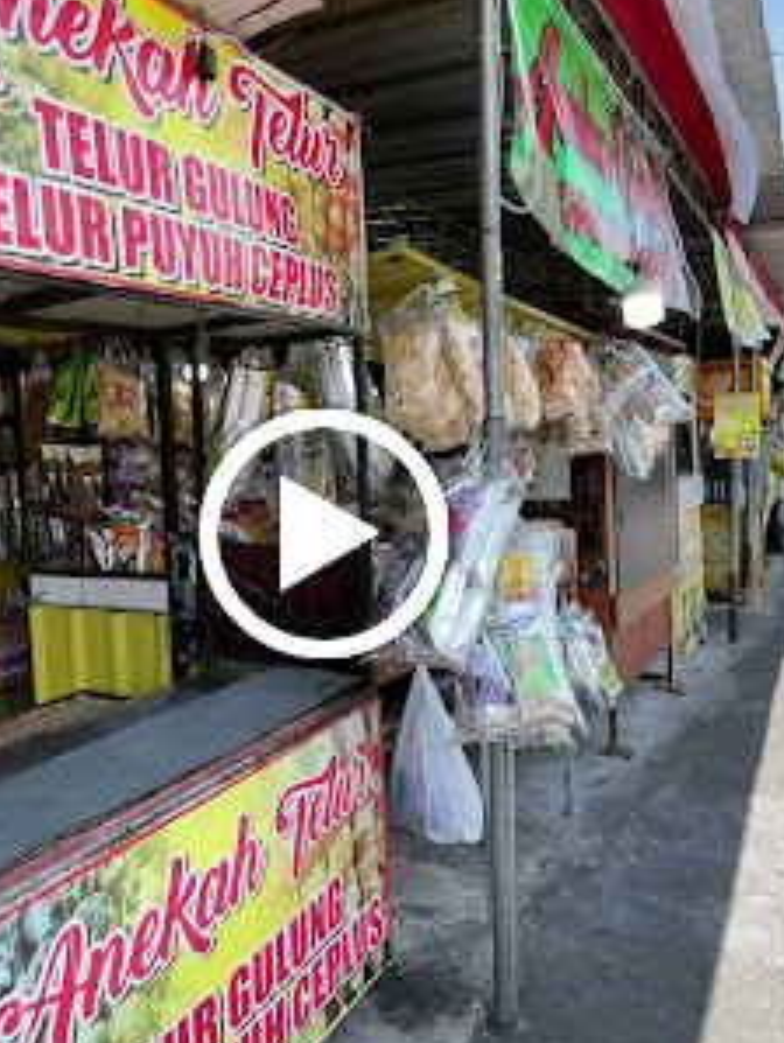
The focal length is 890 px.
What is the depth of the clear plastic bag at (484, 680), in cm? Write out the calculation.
Opposite edges: (485, 630), (493, 742)
Real span: about 38.8 cm
Span in the image = sqrt((493 - 485)^2 + (742 - 630)^2) = 112 px
Distance from the camera = focal length * real span / span in the image = 890 * 38.8 / 112 = 308.3 cm
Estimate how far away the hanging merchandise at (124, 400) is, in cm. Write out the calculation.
Opposite edges: (122, 363), (123, 440)
Real span: about 32.2 cm
Span in the image = sqrt((123 - 122)^2 + (440 - 363)^2) = 77 px
Distance from the camera = focal length * real span / span in the image = 890 * 32.2 / 77 = 372.2 cm
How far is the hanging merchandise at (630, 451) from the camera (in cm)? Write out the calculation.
Opposite edges: (634, 413), (634, 479)
Real span: about 37.9 cm
Span in the image = 479 - 413 = 66 px
Distance from the camera = focal length * real span / span in the image = 890 * 37.9 / 66 = 511.1 cm
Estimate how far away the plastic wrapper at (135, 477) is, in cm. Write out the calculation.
Opposite edges: (132, 442), (132, 508)
Real span: about 29.5 cm
Span in the image = 508 - 442 = 66 px
Distance from the camera = focal length * real span / span in the image = 890 * 29.5 / 66 = 397.8 cm
